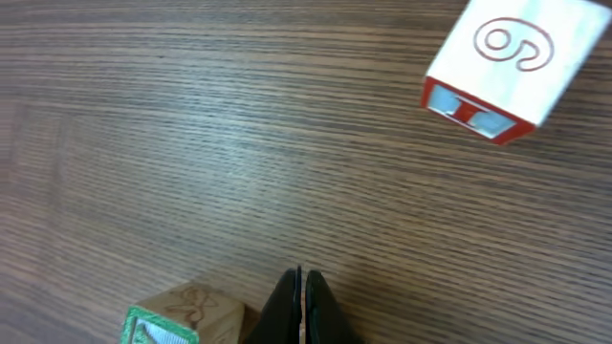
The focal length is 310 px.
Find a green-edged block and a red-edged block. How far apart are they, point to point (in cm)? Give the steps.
Green-edged block: at (183, 320), depth ≈ 10.0 cm
Red-edged block: at (507, 61), depth ≈ 7.5 cm
Offset in the image plane ≈ 11.7 cm
Depth offset = 10.0 - 7.5 = 2.5 cm
Distance = √(offset in the image plane² + depth offset²) = √(11.7² + 2.5²) = 12.0 cm
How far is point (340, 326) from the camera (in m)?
0.061
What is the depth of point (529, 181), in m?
0.098
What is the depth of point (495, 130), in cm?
9.0
